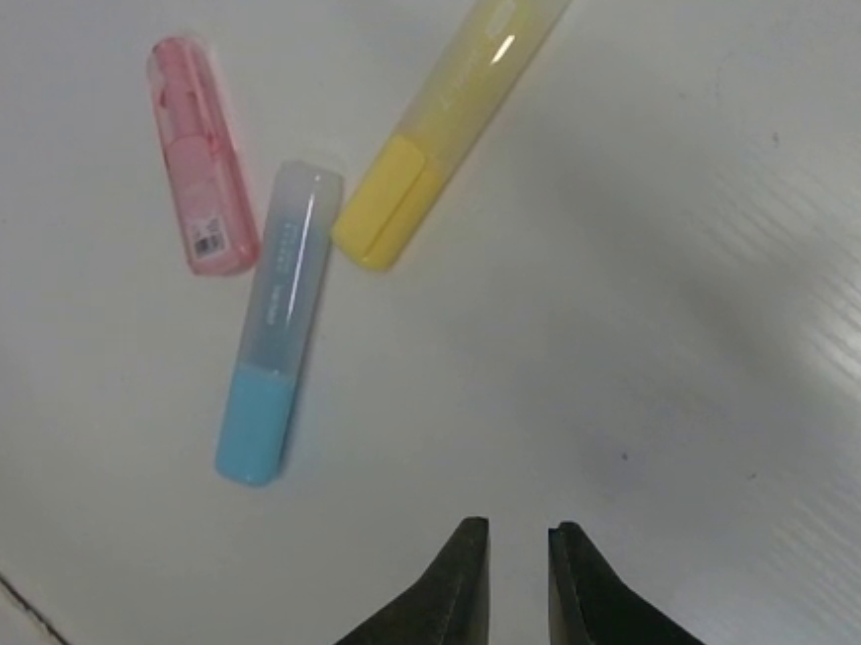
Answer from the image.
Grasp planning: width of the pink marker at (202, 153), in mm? 25
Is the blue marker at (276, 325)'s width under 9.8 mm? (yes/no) no
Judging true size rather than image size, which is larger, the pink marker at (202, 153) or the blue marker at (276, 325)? blue marker
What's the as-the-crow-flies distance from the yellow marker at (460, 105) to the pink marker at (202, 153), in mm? 99
